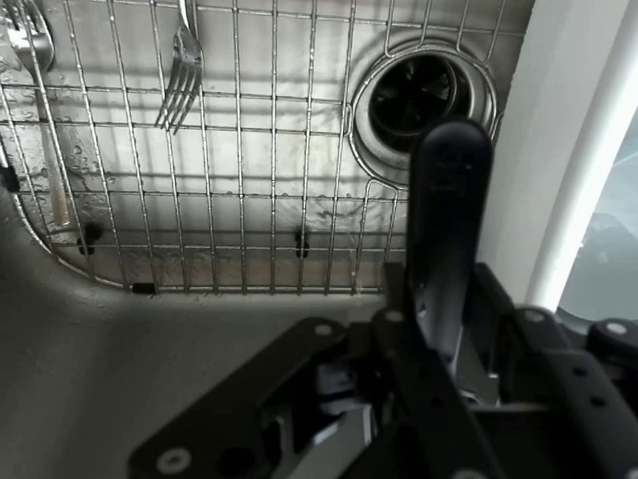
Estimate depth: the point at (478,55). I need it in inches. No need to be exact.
Depth: 15 inches.
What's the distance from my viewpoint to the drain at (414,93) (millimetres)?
The depth is 418 millimetres.
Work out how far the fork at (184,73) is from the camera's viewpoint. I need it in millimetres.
About 364 millimetres.
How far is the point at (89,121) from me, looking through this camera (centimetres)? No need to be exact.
Depth: 39 centimetres.
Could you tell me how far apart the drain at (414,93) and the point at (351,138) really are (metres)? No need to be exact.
About 0.07 metres apart.
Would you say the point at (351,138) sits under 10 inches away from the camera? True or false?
False.
